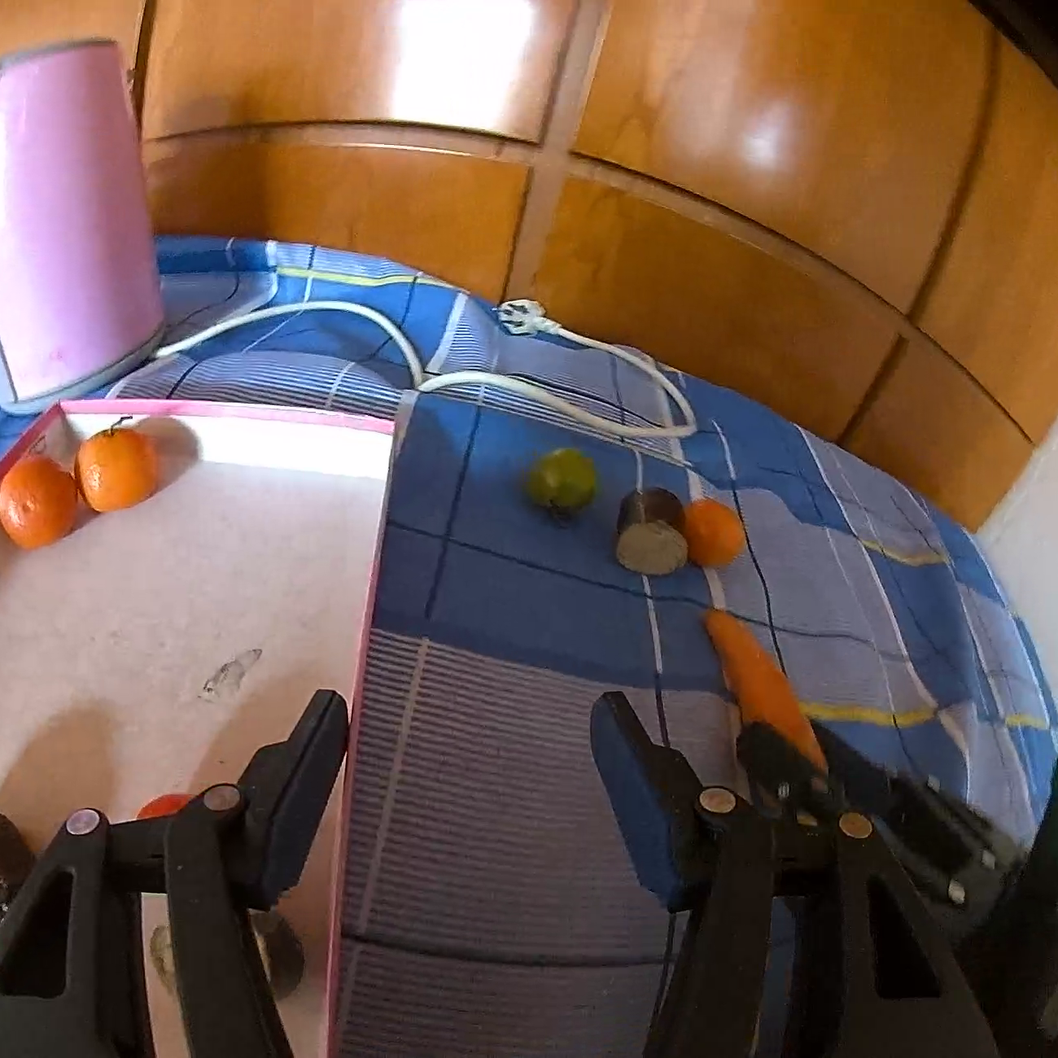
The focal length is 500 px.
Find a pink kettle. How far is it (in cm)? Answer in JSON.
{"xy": [85, 291], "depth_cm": 19.6}
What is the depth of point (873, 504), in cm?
34.8
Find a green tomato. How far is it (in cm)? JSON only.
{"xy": [560, 479], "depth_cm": 22.7}
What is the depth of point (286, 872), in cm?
6.8
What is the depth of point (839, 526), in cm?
30.5
